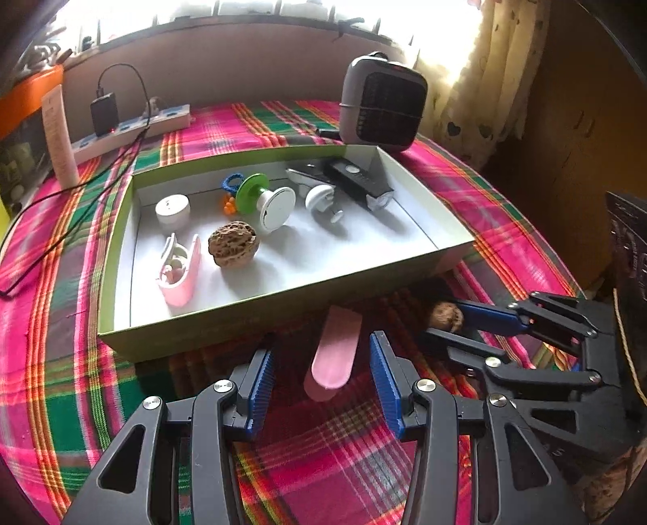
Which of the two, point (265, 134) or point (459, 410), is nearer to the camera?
point (459, 410)

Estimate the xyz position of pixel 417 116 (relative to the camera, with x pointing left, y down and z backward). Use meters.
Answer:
(-0.127, -0.214, -0.271)

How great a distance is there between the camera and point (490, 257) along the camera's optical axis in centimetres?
21.3

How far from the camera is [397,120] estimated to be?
10.62 inches

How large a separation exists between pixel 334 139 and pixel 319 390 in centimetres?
31.3

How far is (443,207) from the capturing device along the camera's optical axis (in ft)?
0.594

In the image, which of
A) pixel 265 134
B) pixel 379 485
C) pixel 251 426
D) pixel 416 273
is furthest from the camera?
pixel 265 134

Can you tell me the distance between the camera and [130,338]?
84mm

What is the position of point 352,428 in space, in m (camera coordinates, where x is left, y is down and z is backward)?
(-0.014, 0.077, -0.107)

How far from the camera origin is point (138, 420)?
5.2cm

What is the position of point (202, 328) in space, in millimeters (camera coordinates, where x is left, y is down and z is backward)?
(55, 25, -102)

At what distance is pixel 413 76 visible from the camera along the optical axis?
22.7 centimetres

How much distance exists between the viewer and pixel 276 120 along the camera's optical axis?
0.341 meters

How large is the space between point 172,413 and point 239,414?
24mm

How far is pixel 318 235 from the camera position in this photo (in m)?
0.183

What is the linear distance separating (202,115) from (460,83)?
702 mm

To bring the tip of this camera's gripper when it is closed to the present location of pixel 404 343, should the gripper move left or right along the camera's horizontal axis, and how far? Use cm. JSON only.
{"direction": "right", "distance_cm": 4.9}

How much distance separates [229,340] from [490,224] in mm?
305

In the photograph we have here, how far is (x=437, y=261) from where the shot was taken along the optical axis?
0.158 meters

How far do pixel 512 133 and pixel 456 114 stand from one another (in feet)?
1.184

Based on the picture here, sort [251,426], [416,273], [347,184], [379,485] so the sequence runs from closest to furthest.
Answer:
[251,426] < [379,485] < [416,273] < [347,184]

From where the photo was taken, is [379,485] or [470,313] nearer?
[379,485]

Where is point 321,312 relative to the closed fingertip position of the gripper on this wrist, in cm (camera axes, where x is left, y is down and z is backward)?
(0.1, -1.3, -0.9)

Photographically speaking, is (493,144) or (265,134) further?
(493,144)

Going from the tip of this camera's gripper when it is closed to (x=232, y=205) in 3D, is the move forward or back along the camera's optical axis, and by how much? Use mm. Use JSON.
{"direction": "forward", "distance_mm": 46}

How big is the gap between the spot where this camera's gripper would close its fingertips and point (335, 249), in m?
0.071

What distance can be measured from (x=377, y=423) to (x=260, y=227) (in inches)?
5.89
